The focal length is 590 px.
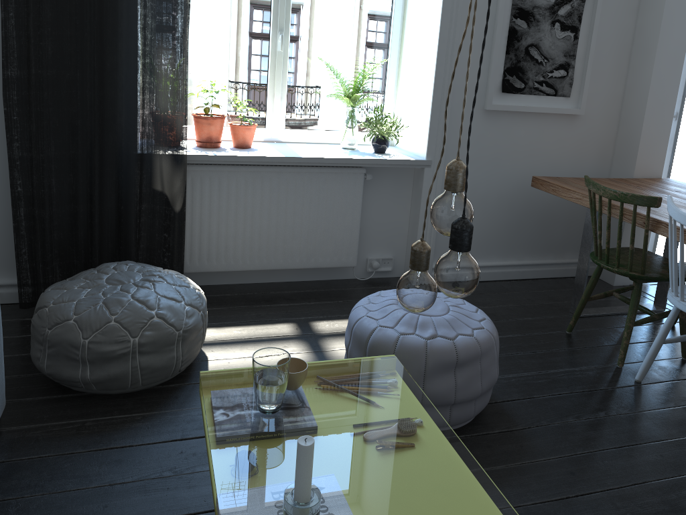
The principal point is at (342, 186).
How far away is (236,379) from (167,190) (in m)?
8.64

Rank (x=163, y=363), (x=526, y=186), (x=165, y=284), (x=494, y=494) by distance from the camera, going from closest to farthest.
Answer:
(x=163, y=363) < (x=165, y=284) < (x=526, y=186) < (x=494, y=494)

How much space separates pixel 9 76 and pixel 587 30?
3127 millimetres

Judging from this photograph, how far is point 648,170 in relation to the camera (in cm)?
369

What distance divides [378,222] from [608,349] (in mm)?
1399

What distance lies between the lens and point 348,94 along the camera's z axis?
3.49 metres

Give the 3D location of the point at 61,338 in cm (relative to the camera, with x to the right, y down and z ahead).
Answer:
(-101, 54, 211)

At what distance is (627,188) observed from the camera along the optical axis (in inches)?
130

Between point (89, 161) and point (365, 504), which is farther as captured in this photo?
point (365, 504)

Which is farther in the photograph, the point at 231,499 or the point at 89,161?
the point at 231,499

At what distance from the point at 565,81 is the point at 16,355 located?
3233 millimetres

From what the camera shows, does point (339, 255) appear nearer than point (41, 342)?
No

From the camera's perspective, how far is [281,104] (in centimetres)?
359

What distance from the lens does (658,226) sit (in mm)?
2577

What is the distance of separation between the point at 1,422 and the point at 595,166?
11.3ft

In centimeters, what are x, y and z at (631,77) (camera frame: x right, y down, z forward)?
(180, -68, 368)

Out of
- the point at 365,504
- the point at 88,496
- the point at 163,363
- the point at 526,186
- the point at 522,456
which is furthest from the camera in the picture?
the point at 365,504

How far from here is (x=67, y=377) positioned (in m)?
2.12

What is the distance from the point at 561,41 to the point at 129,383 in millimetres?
2951

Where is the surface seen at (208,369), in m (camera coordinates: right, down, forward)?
(-0.56, 0.76, 2.45)

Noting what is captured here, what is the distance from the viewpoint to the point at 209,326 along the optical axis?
2.83 metres

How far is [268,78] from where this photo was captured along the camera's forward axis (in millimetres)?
3533

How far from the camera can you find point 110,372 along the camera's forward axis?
2126mm
